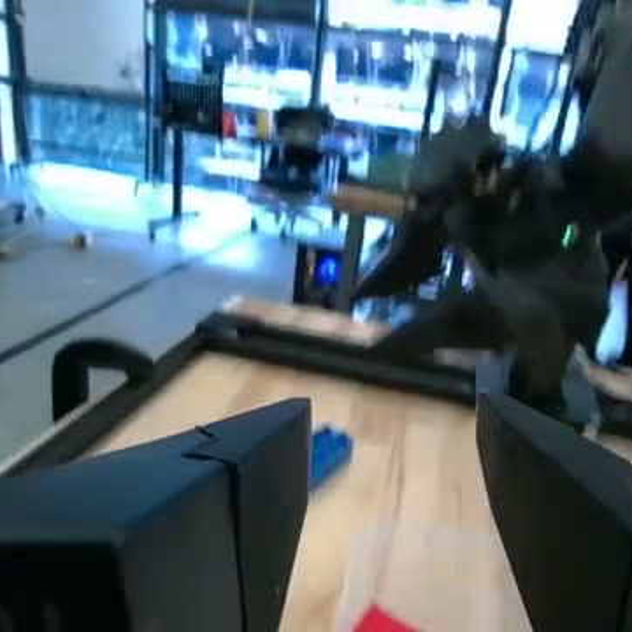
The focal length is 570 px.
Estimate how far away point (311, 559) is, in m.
0.375
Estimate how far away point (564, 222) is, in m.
0.333
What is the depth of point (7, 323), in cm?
253.2
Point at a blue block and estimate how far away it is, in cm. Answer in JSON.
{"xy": [330, 452], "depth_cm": 46.3}
